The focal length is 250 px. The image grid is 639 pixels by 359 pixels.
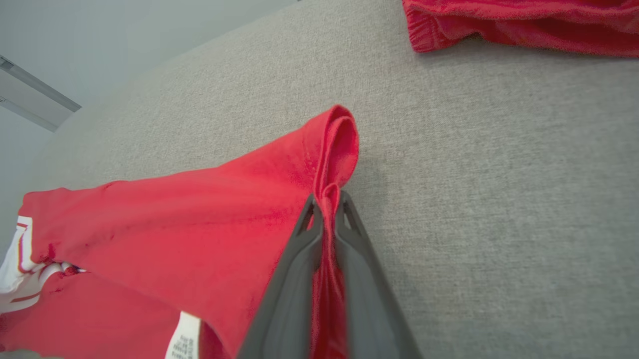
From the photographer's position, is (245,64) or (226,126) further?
(245,64)

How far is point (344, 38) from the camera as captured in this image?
0.20 metres

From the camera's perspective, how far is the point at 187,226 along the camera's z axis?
154 millimetres

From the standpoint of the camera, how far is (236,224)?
14.2 centimetres

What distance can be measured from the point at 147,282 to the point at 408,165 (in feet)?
0.55

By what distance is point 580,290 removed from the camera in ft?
0.28

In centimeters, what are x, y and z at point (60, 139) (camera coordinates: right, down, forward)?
(-45.9, -6.8, 41.7)

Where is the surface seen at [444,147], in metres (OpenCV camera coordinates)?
(0.065, -0.015, 0.127)

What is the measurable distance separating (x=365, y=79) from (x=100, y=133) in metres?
0.37

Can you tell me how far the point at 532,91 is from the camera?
0.12 metres

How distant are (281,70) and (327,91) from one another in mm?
62

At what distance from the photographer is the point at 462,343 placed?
0.309 feet

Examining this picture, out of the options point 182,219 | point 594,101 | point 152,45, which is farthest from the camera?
point 152,45

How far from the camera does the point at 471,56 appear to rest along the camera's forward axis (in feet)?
0.47

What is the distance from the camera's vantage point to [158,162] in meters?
0.22

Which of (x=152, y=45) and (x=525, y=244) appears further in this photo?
(x=152, y=45)

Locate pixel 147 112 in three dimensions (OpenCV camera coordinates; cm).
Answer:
(-20.6, -7.8, 29.0)

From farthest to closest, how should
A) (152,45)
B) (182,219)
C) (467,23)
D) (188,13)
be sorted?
(152,45), (188,13), (182,219), (467,23)

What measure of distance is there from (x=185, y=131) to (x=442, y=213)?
22.3 cm

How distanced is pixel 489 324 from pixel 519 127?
0.296ft

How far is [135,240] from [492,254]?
0.21 m

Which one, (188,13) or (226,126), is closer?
(226,126)

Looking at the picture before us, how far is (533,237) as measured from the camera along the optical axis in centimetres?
9.8
